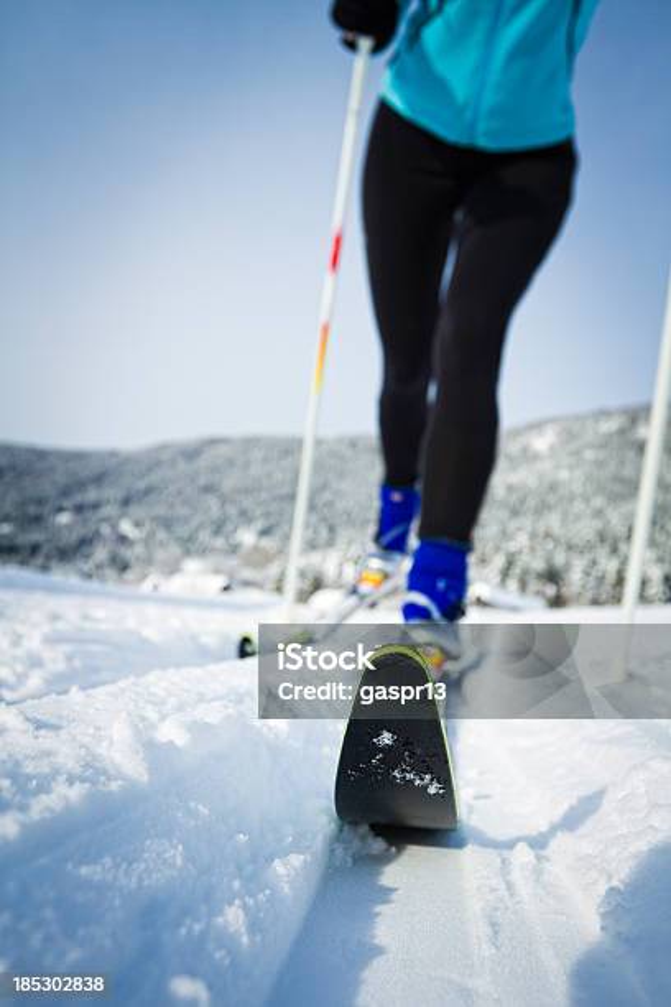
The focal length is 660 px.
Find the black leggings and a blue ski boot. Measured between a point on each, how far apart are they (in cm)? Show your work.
Black leggings: at (466, 313), depth ~ 111.3 cm
Blue ski boot: at (438, 599), depth ~ 107.1 cm
Offset across the image ~ 48.1 cm
Depth offset = 111.3 - 107.1 = 4.2 cm
Distance = sqrt(offset across the image**2 + depth offset**2) = sqrt(48.1**2 + 4.2**2) = 48.3 cm
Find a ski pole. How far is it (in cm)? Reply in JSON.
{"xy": [324, 323], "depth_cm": 161.4}
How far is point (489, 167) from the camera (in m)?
1.213
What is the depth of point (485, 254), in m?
1.124
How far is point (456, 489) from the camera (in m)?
1.102
